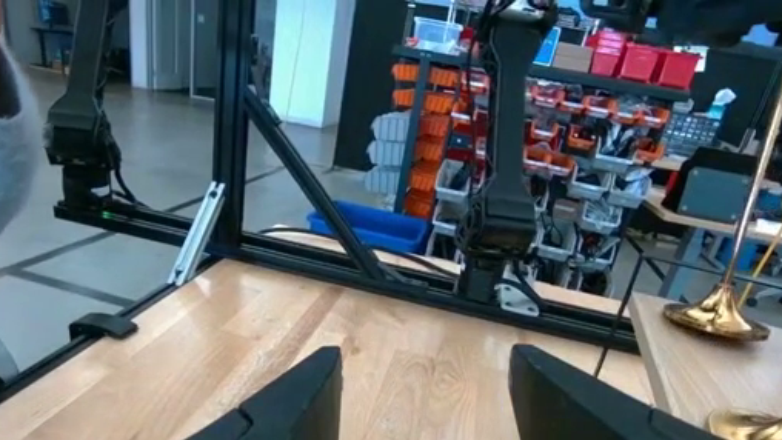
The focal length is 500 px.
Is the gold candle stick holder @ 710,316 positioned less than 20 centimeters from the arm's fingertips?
nope
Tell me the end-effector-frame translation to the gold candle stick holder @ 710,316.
right: 23.2 centimeters / down: 9.5 centimeters / forward: 23.3 centimeters
